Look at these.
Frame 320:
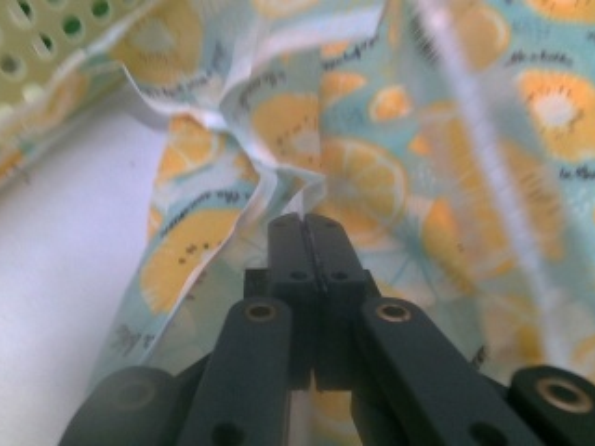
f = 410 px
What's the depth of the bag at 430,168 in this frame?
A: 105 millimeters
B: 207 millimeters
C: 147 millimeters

C

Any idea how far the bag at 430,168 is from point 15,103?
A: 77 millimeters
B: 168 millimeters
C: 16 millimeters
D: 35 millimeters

B

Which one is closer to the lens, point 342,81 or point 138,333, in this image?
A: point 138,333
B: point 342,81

A

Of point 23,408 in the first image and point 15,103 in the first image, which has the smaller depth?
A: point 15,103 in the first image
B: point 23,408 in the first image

B

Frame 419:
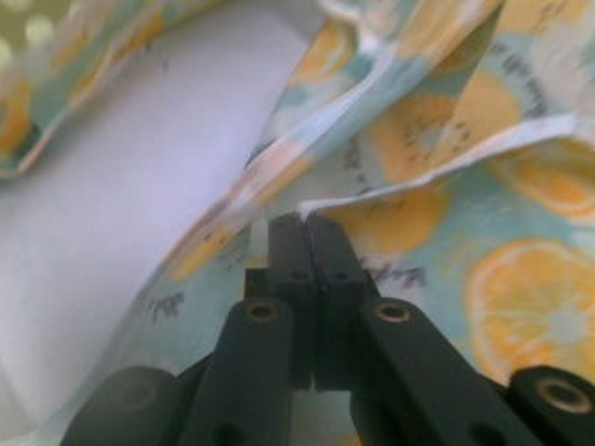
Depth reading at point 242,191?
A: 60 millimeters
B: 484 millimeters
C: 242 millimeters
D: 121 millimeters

D

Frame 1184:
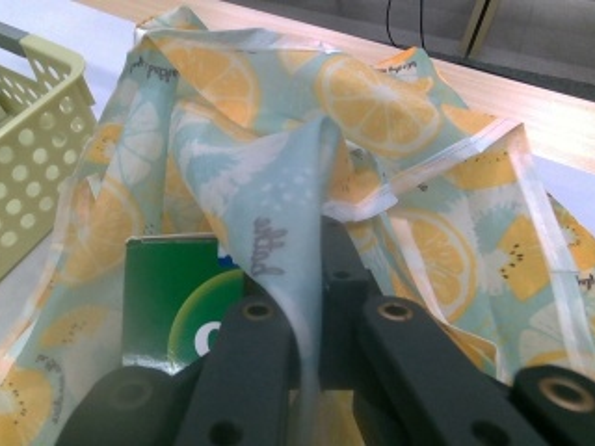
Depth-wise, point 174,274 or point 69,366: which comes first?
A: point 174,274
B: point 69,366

A

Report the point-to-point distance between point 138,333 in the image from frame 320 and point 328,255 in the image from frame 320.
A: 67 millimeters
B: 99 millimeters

A

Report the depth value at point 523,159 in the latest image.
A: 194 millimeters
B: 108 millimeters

A

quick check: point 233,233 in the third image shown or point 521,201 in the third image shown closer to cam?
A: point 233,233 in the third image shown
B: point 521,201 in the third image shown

A

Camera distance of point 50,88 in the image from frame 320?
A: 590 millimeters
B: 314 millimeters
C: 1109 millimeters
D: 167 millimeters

D

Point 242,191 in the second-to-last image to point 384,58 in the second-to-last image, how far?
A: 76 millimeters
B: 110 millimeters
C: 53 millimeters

A

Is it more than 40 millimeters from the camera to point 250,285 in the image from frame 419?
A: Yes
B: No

A

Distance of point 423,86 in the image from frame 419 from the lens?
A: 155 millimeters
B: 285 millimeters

A

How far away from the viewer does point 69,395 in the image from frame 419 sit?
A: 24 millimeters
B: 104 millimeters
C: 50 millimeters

B

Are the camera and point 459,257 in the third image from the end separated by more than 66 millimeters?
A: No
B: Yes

B

